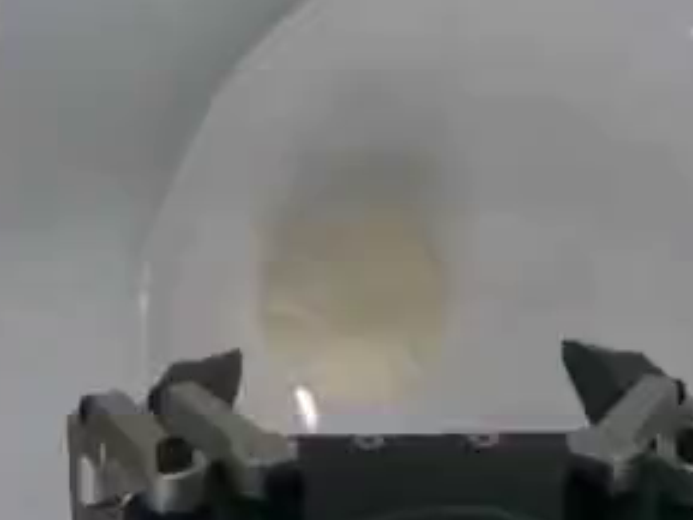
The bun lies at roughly 0.324 metres from the camera.
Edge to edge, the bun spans 0.076 metres.
